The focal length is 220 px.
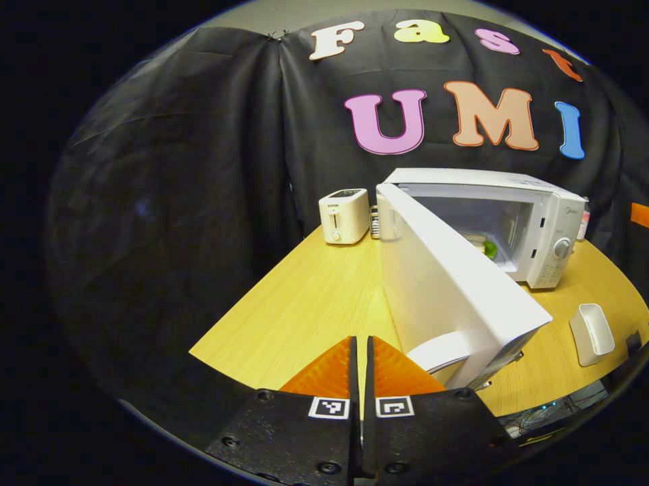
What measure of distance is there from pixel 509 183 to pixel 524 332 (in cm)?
35.5

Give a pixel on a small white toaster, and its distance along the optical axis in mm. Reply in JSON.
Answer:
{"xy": [343, 216], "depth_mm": 609}

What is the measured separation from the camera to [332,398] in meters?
0.065

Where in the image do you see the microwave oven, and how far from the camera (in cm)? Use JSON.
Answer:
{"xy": [537, 223], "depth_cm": 24.3}

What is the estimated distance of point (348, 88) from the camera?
0.614 m

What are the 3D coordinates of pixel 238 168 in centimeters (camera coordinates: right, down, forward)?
(-29.5, -27.7, 64.1)

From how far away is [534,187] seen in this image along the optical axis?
0.224m

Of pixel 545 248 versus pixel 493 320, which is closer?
pixel 493 320

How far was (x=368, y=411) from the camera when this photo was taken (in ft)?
0.185

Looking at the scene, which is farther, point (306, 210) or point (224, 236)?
point (306, 210)

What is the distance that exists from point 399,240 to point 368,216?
0.496 meters

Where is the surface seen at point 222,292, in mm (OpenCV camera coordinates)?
(-337, 176, 628)

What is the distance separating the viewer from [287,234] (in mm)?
933

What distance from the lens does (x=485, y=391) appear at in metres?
0.155

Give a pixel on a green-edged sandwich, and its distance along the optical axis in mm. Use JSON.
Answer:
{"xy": [487, 247], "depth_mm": 346}

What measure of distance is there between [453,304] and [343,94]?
86.7cm

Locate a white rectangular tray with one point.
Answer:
(590,332)

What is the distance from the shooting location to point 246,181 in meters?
0.689

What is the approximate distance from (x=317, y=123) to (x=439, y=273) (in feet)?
2.730

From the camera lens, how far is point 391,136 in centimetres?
65.2
